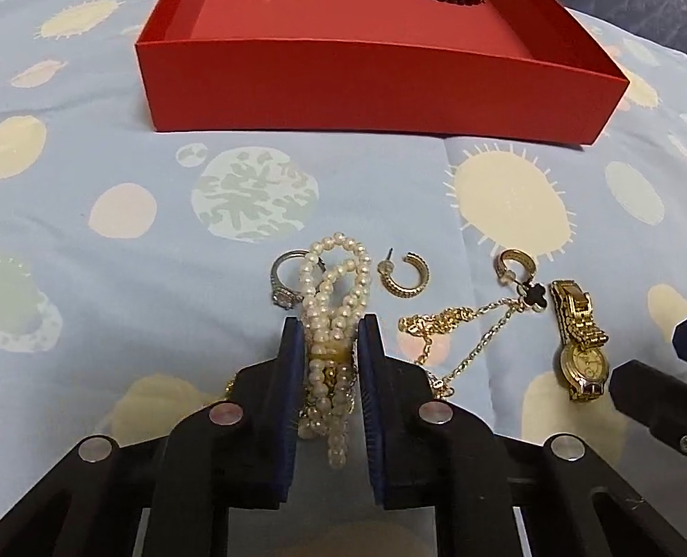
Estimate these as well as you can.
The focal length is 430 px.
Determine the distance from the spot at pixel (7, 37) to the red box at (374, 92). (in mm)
281 mm
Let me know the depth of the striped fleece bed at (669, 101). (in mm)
striped fleece bed not found
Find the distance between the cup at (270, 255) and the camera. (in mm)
not in view
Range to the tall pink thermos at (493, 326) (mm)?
not visible
